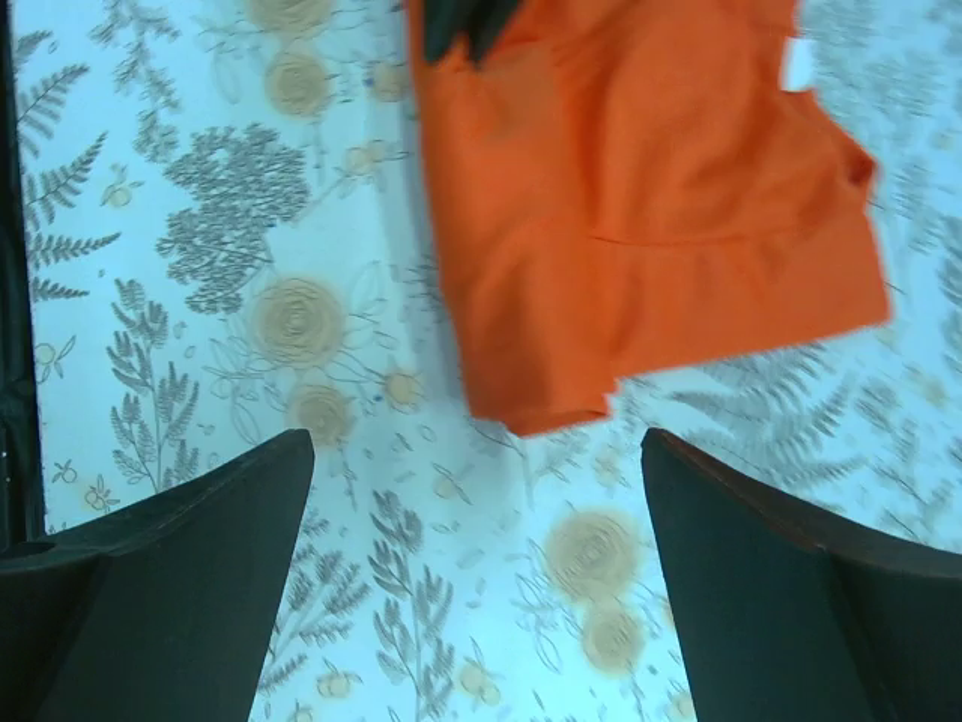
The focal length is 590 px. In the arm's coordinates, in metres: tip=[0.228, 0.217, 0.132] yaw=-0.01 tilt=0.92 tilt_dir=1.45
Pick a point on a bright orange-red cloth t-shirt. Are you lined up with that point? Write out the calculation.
Bright orange-red cloth t-shirt: pixel (647, 209)
Spot straight below the gripper: (442, 419)
Gap right in the picture ≈ 0.092 m
Gap up in the picture ≈ 0.096 m
Picture right, in the arm's axes = (cos(yaw), sin(yaw)) = (cos(-0.01), sin(-0.01)) = (1.000, -0.010)
Picture up, in the arm's axes = (-sin(yaw), cos(yaw)) = (0.010, 1.000)
Move = gap right × picture right + gap up × picture up = 0.092 × (1.000, -0.010) + 0.096 × (0.010, 1.000) = (0.093, 0.095) m
New position = tip + move = (0.228, 0.217) + (0.093, 0.095) = (0.321, 0.312) m
Length of the move = √(0.093² + 0.095²) = 0.133 m
Lined up (within 0.02 m)? 0.133 ≥ 0.02, so no
